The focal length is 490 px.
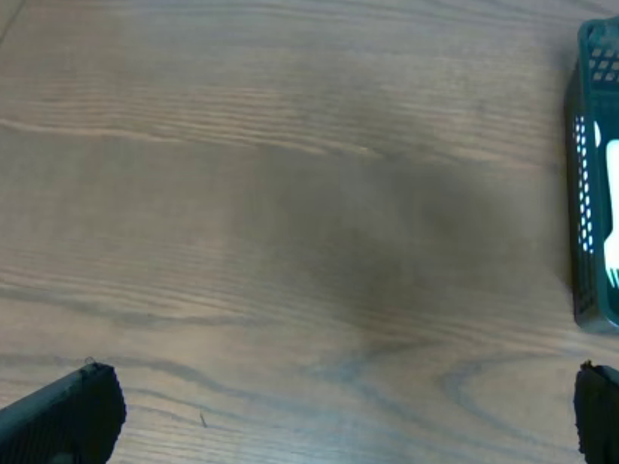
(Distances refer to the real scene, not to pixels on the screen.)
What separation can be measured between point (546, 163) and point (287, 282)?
285 millimetres

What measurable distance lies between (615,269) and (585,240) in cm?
5.4

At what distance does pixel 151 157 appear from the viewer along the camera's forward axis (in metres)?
0.539

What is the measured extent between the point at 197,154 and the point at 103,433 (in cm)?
46.3

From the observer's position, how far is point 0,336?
480 millimetres

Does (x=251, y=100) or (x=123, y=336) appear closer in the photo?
(x=123, y=336)

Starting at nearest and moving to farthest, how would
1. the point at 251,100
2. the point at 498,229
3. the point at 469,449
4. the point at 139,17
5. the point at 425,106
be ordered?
the point at 469,449 < the point at 498,229 < the point at 425,106 < the point at 251,100 < the point at 139,17

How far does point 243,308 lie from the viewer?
458 millimetres

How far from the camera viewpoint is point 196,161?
528mm

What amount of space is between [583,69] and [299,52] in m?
0.309

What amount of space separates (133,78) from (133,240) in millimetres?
214

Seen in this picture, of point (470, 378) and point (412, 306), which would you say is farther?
point (412, 306)

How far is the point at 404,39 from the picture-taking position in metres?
0.556

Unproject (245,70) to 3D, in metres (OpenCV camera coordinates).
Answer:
(-0.074, -0.189, 0.570)

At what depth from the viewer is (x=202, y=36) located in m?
0.600

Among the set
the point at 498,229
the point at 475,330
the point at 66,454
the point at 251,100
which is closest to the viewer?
the point at 66,454

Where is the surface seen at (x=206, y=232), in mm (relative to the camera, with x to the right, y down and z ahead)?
(-102, 0, 494)

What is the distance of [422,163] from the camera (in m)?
0.490

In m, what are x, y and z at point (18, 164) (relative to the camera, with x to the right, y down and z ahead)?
(-0.324, -0.076, 0.560)

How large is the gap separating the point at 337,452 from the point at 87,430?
34.8 cm

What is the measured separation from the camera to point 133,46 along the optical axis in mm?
608

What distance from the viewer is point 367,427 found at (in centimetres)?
40.2

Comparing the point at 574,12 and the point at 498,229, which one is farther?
the point at 574,12
